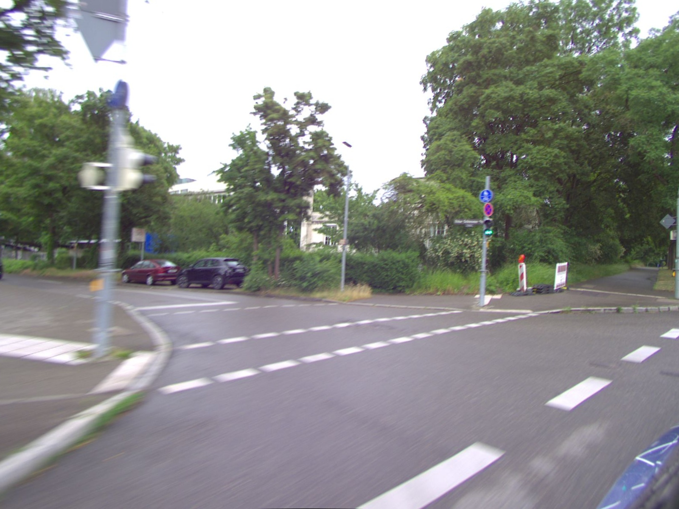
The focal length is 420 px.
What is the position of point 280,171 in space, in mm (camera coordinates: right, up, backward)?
(-2502, 3352, -17651)

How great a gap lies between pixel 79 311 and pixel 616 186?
29.8m

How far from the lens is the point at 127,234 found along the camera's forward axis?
87.8ft

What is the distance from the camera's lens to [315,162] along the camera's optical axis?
16.1m

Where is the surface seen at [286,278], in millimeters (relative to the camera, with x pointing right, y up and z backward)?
(-2348, -996, -18405)

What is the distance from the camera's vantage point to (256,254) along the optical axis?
23124 mm

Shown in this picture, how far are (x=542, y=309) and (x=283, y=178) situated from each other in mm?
10587

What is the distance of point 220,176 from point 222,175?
17.6 inches

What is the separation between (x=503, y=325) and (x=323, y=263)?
28.5 feet

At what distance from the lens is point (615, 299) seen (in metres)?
14.8

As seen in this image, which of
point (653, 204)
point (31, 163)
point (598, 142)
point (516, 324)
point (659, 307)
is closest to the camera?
point (516, 324)

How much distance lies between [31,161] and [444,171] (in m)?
28.2

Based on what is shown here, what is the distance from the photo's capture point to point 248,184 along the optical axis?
18942 millimetres

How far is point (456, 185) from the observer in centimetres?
2199

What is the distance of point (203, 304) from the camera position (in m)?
12.2

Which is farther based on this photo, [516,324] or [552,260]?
[552,260]

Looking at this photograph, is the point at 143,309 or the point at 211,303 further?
the point at 211,303

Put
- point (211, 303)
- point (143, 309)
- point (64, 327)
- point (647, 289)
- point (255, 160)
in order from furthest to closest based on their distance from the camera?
point (647, 289)
point (255, 160)
point (211, 303)
point (143, 309)
point (64, 327)

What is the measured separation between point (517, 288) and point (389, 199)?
249 inches

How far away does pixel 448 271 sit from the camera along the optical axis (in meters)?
20.2

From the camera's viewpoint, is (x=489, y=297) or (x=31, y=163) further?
(x=31, y=163)

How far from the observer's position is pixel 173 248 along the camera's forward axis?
30033 millimetres

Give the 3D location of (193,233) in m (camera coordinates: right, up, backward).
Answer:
(-10.46, 1.47, -29.56)
